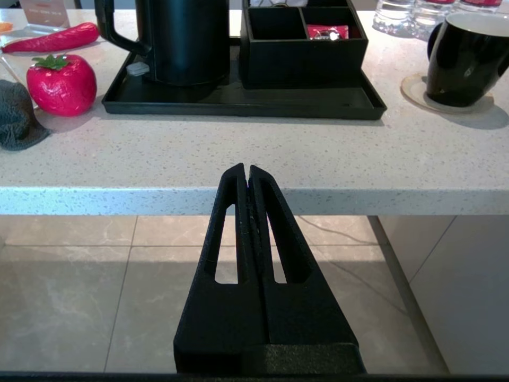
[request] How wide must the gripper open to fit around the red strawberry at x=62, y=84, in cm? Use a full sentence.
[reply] In reality, the red strawberry at x=62, y=84 is 7.7 centimetres wide.
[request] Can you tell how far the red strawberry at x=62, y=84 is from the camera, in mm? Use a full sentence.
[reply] The red strawberry at x=62, y=84 appears at a camera distance of 396 millimetres.
